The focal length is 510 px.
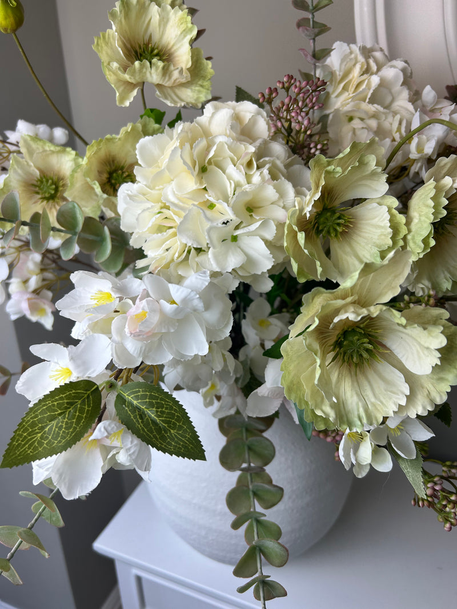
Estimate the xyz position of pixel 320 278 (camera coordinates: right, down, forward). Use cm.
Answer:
(6, -2, 35)

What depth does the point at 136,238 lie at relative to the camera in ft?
1.27

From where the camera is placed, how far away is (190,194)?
364 millimetres

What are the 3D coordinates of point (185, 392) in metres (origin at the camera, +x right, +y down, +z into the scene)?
(-0.05, 0.10, 0.55)

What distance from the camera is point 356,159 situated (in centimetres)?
34

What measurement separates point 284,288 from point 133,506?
17.6 inches

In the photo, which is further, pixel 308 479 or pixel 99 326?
pixel 308 479

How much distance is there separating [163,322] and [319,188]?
134 mm

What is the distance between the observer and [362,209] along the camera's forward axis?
0.36 metres

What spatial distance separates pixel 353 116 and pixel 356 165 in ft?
0.42

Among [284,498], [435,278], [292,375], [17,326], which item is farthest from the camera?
[17,326]

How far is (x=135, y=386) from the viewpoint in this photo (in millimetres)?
345

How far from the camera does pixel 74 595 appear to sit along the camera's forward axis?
3.37 ft

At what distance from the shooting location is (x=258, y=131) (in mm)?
391

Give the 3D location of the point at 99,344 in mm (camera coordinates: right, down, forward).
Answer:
(-84, 26, 331)

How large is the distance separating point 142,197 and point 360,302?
0.57ft

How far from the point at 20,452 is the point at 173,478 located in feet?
0.86

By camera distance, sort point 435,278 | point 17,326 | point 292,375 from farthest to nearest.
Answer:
point 17,326 > point 435,278 > point 292,375

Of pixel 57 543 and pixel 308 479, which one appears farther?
pixel 57 543

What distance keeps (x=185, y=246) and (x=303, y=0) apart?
0.29 meters

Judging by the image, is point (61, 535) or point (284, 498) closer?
point (284, 498)

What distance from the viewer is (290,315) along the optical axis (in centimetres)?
50

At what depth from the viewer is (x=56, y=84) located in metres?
0.83
